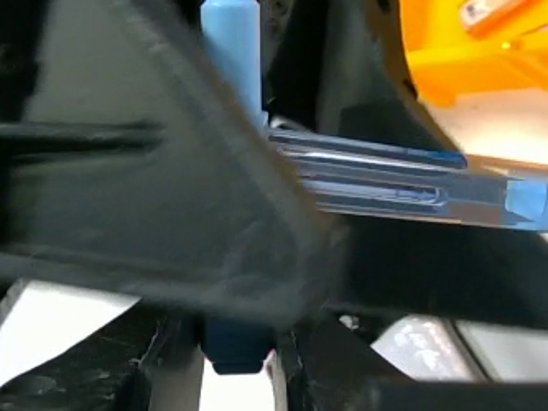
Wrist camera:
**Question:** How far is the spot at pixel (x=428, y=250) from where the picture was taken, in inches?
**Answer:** 6.0 inches

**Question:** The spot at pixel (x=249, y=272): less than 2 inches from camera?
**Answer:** no

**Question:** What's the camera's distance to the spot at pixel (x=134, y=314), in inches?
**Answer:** 4.0 inches

